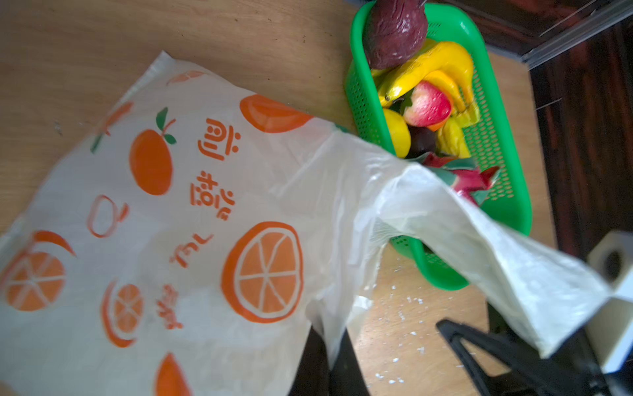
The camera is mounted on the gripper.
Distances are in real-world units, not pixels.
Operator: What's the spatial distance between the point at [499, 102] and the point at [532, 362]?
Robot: 371 millimeters
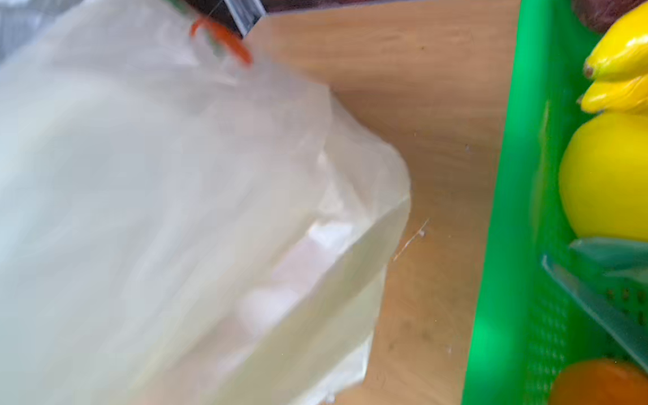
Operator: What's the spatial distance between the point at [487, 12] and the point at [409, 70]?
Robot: 95 millimeters
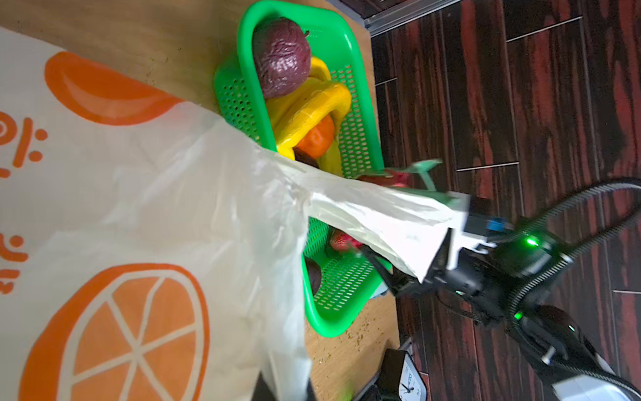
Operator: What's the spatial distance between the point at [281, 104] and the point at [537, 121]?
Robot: 536 millimeters
